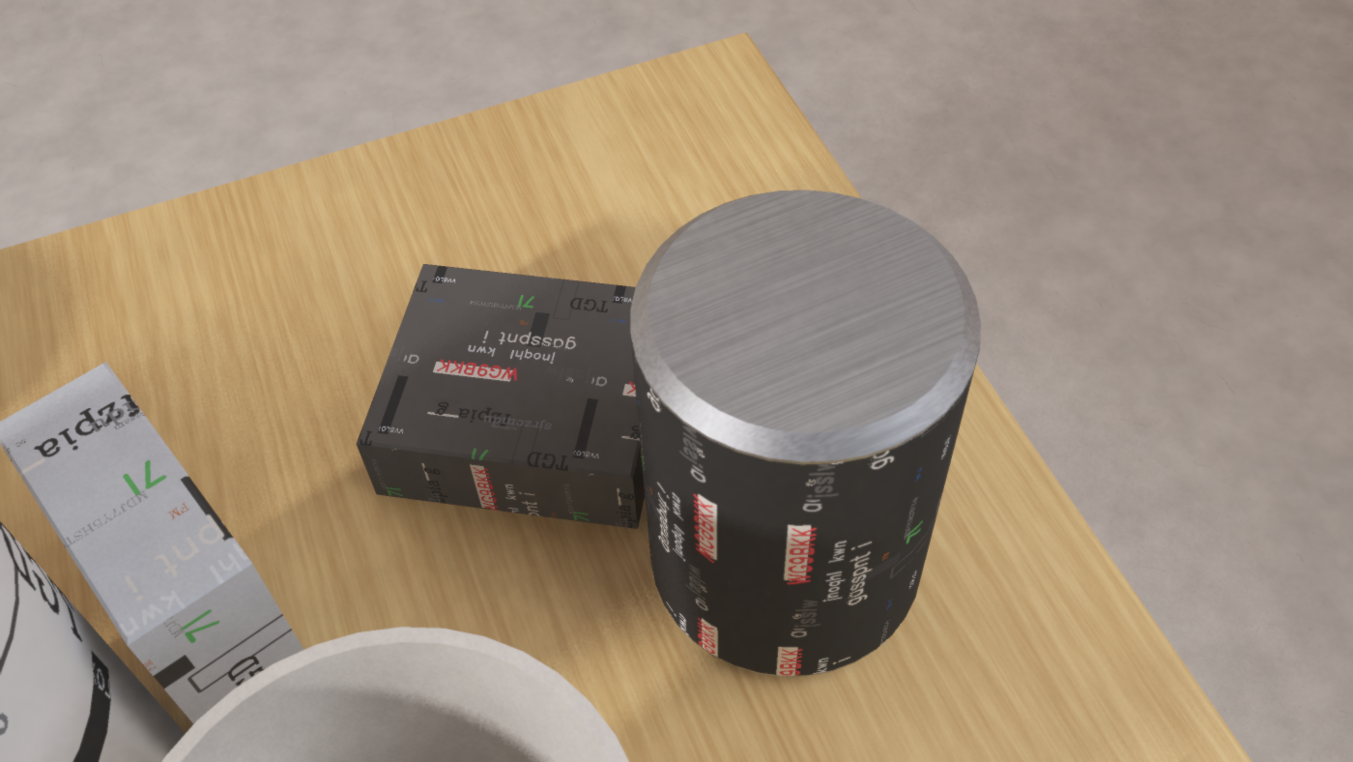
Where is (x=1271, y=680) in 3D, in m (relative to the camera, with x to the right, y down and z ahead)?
(0.544, 0.274, 1.199)

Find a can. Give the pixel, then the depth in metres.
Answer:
(797,422), 0.257 metres

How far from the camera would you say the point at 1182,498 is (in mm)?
1315

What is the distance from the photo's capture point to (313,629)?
0.354m

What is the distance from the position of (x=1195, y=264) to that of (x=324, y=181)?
4.153 ft

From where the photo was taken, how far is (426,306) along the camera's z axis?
0.384 meters

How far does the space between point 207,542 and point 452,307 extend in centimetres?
13.1

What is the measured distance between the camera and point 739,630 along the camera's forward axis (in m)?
0.322

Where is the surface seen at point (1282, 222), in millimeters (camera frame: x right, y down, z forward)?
(709, -185, 1532)

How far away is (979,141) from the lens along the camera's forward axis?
162.6 cm

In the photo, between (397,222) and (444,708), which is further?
(397,222)

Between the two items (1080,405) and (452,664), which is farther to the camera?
(1080,405)

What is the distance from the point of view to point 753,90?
1.567 feet

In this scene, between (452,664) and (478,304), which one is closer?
(452,664)

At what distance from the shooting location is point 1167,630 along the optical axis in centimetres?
123.1

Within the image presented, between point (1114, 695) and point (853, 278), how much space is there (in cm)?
14.0

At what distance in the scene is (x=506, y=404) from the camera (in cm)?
36.2

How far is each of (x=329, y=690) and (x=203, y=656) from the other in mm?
44
